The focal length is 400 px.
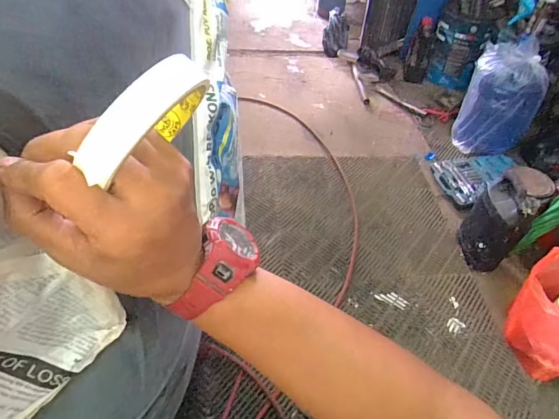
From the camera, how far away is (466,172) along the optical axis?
5.170ft

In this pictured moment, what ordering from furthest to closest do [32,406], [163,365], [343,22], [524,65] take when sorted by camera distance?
[343,22], [524,65], [163,365], [32,406]

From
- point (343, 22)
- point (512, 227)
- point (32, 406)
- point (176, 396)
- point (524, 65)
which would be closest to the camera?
point (32, 406)

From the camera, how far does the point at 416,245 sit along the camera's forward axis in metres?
1.30

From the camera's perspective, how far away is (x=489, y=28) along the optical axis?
180.2cm

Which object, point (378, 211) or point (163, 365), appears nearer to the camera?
point (163, 365)

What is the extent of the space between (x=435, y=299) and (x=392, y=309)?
0.462 ft

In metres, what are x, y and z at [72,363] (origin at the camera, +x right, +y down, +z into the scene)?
(-0.181, 0.136, 0.364)

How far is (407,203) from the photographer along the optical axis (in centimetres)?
145.7

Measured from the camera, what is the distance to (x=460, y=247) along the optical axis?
1299 mm

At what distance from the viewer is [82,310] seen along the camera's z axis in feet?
1.15

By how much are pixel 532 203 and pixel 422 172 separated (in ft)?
1.85

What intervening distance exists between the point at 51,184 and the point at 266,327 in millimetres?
181

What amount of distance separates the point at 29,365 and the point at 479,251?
123.2 cm

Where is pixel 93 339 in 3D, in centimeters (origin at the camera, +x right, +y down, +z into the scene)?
(-16.9, 11.9, 37.7)

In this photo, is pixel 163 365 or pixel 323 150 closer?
pixel 163 365

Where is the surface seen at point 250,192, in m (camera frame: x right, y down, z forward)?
(-0.102, -0.063, 1.463)

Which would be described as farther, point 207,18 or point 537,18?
point 537,18

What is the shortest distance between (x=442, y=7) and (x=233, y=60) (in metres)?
1.12

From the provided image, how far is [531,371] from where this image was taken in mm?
1005

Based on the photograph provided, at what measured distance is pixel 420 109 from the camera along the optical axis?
1886 mm

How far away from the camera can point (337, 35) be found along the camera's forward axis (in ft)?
7.53

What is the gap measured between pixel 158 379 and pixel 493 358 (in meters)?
0.95
